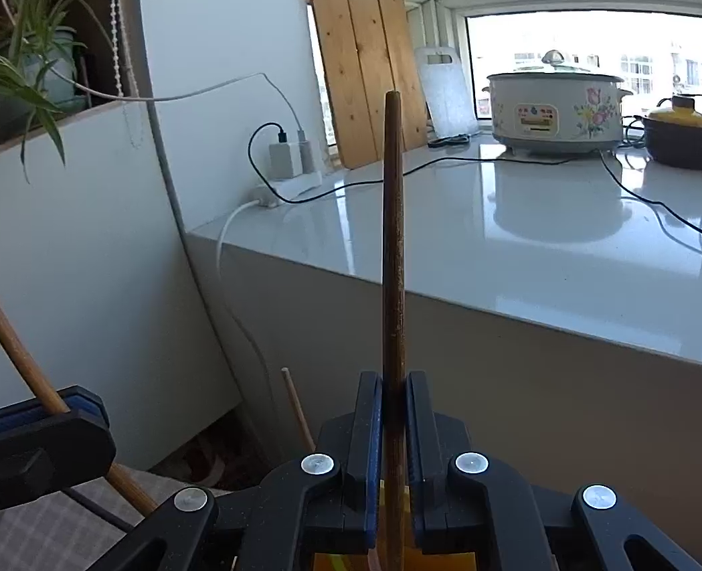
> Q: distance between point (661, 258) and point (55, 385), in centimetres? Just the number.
70.9
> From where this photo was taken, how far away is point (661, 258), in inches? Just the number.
10.7
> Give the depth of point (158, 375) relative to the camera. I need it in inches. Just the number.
22.5
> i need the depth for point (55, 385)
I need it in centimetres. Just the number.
44.8
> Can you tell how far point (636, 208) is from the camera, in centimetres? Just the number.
37.7
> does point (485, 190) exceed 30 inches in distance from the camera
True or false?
false
